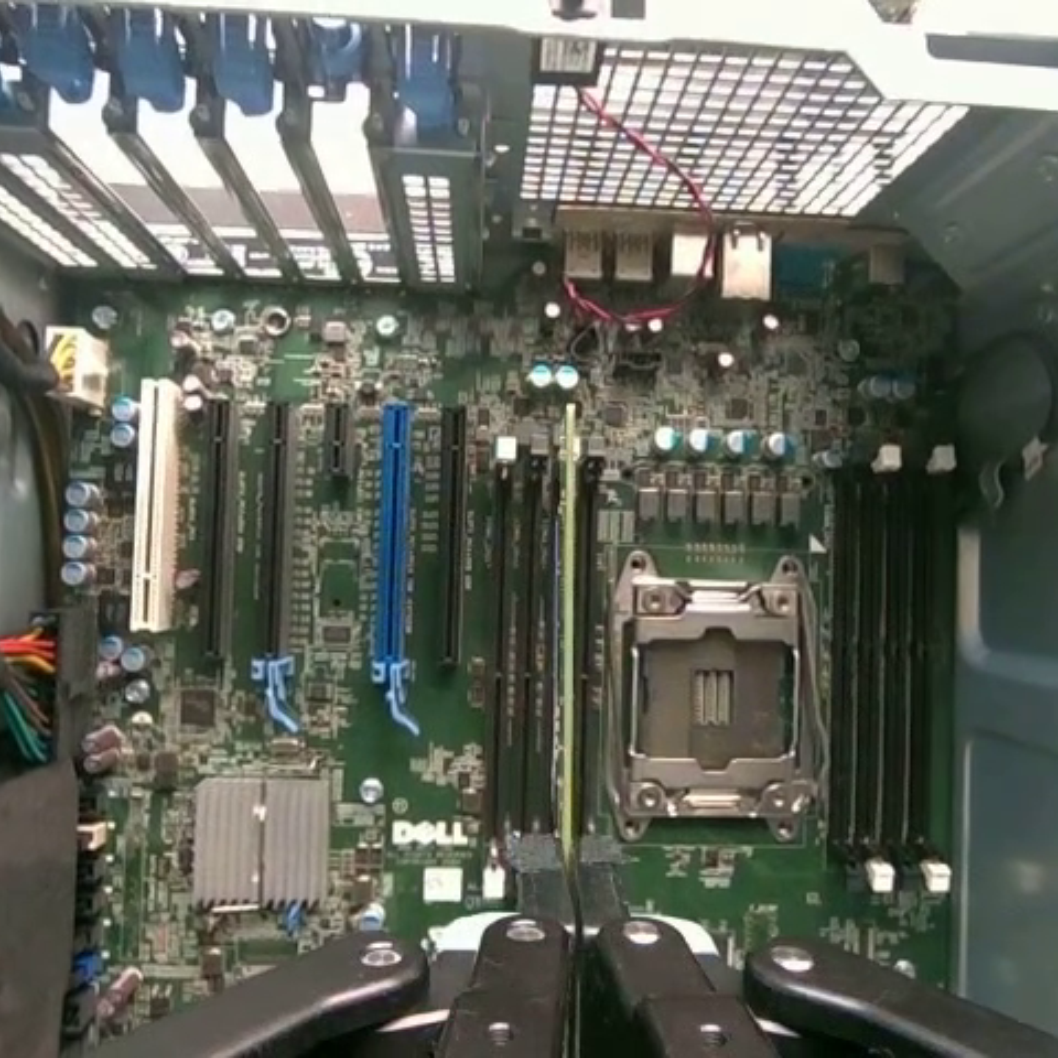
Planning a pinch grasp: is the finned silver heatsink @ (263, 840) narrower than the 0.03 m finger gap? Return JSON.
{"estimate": false}
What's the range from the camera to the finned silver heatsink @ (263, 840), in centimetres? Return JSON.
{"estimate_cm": 29.8}
